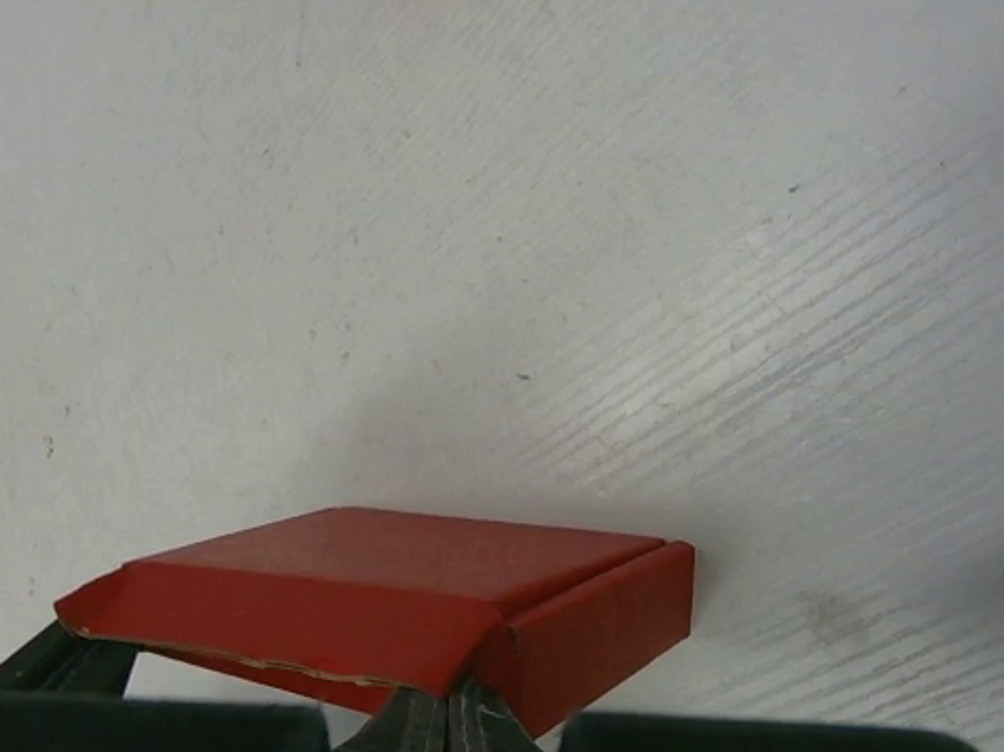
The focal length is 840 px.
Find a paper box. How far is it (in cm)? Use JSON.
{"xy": [339, 606], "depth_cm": 16.7}
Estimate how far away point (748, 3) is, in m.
0.187
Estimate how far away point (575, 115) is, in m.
0.215
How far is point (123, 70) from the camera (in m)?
0.339
